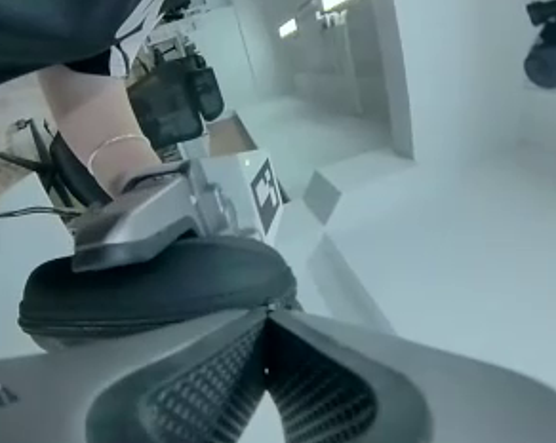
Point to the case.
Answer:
(157, 286)

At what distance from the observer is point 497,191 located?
1.333m

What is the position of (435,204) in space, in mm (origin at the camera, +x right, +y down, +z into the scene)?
(829, -68, 1419)

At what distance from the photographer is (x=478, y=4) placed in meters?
1.128

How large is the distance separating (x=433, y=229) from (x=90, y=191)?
5.054 feet

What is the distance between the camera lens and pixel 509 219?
1150 millimetres

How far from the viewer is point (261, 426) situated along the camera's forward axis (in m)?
0.908

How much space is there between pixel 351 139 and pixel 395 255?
1810 mm

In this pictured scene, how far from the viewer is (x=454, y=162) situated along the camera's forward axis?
1.595 metres

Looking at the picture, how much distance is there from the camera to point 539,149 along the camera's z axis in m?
1.487

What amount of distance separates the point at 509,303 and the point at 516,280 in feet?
0.384

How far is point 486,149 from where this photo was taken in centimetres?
160.6

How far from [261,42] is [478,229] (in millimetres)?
5369

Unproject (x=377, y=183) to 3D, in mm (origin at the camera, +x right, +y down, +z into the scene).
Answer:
(522, -188, 1446)

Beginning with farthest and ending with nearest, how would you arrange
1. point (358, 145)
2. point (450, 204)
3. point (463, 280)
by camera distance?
point (358, 145) → point (450, 204) → point (463, 280)

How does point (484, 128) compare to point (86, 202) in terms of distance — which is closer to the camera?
point (86, 202)

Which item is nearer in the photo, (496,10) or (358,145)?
(496,10)

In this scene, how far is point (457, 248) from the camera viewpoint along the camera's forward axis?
3.732ft
